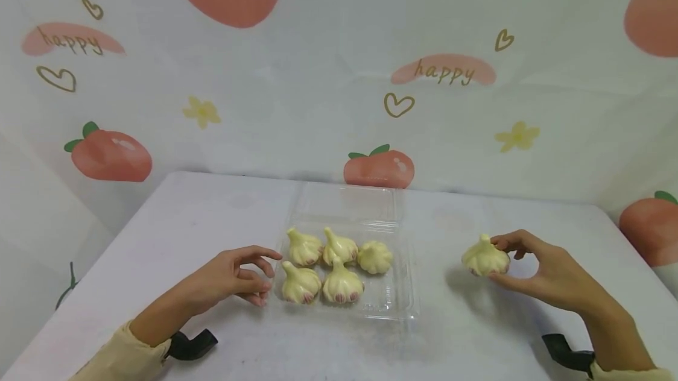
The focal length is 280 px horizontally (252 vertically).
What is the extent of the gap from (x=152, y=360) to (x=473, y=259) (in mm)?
437

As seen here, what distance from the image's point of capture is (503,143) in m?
0.547

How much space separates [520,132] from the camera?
528 mm

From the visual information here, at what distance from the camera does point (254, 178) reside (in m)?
0.658

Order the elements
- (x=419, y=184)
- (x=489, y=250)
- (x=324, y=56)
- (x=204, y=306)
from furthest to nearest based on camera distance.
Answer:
(x=419, y=184) → (x=324, y=56) → (x=489, y=250) → (x=204, y=306)

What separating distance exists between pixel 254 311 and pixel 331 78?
43.5 centimetres

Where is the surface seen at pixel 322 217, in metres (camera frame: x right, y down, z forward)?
(-0.034, 0.062, 0.583)

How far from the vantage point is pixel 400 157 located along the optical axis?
23.51 inches

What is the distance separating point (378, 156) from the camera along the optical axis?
60.2cm

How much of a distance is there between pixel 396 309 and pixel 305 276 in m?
0.161

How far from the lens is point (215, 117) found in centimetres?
55.3

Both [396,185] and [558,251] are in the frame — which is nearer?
[558,251]

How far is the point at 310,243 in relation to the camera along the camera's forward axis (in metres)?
0.468

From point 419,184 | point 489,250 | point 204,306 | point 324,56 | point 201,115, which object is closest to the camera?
point 204,306

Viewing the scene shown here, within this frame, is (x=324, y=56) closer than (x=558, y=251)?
No

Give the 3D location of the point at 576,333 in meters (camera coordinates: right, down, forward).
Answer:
(0.354, 0.236, 0.423)

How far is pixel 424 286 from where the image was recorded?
0.473 m

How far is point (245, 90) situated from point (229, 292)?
1.237 feet

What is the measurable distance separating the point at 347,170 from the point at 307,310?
332 mm

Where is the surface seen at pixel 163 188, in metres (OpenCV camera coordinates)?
(-0.393, -0.005, 0.622)

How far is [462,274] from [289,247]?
307mm

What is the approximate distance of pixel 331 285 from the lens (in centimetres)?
41.9
